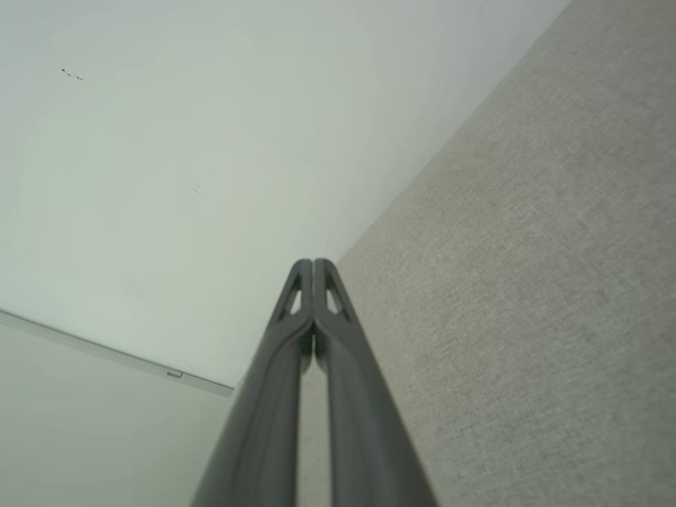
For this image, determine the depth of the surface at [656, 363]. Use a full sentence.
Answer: The surface at [656, 363] has a depth from the camera of 0.148 metres.
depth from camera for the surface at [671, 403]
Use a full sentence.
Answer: The distance between the lens and the surface at [671, 403] is 0.139 metres.
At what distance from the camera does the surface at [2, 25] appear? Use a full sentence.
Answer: The photo places the surface at [2, 25] at a depth of 0.442 metres.
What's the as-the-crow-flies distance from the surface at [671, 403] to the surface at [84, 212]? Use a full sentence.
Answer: Going straight from the surface at [671, 403] to the surface at [84, 212] covers 0.841 metres.
